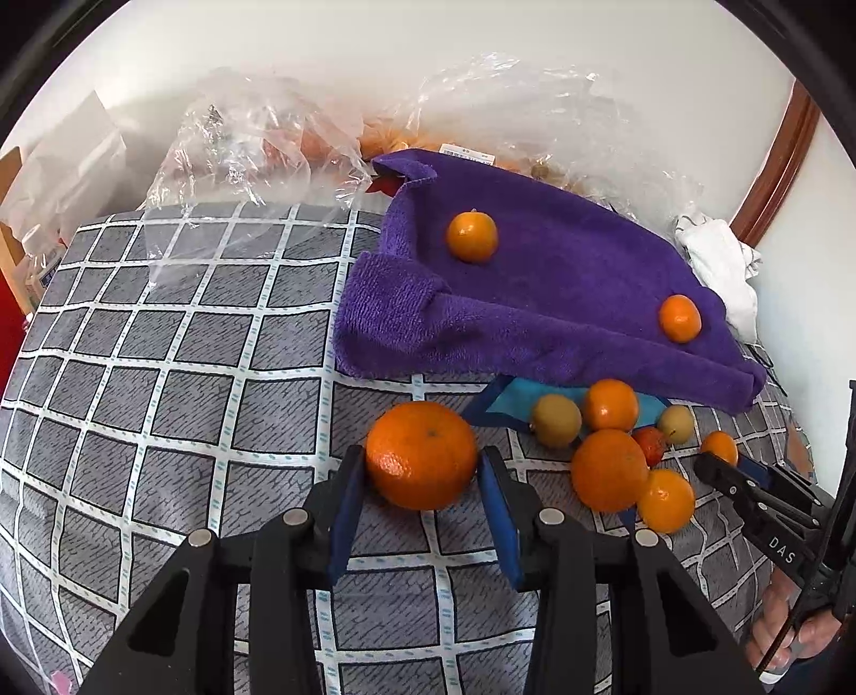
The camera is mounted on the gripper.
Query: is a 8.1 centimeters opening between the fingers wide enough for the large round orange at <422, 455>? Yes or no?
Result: yes
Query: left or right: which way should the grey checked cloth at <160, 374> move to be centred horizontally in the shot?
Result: right
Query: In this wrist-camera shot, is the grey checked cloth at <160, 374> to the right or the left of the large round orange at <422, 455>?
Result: left
